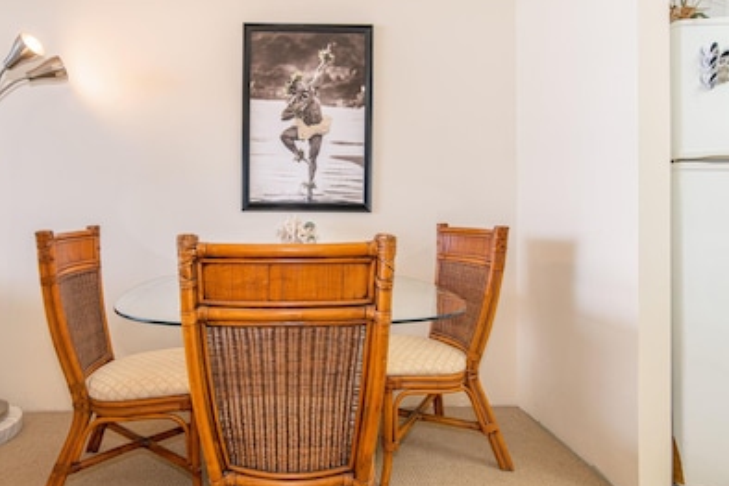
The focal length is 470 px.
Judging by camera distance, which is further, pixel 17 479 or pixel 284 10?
pixel 284 10

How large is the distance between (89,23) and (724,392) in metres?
3.33

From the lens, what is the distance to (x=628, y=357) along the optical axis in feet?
6.46

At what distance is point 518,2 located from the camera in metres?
2.70

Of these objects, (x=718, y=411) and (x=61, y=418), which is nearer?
(x=718, y=411)

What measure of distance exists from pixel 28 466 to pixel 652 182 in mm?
2760

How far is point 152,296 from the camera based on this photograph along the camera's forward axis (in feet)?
5.55

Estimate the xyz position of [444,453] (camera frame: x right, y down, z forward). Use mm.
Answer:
(338, 941, 2224)

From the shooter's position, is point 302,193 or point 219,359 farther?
point 302,193

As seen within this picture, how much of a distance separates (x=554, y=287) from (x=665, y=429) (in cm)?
72

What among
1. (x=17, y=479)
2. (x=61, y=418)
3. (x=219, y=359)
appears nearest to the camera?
(x=219, y=359)

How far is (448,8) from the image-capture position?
2.67 metres

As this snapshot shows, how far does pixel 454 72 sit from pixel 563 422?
1872mm

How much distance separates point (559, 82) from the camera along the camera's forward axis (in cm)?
235

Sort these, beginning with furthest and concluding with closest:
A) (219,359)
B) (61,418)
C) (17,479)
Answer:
(61,418) > (17,479) > (219,359)

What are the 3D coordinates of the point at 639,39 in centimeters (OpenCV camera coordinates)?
(98, -75, 184)

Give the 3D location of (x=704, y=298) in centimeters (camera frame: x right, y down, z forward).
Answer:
(123, 20, 193)

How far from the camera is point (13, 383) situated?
2.38 meters

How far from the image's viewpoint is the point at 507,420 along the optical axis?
264 cm

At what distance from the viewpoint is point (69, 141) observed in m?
2.38

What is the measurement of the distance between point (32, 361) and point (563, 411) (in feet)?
8.99

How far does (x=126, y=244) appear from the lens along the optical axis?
245cm

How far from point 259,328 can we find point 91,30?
2.27 metres
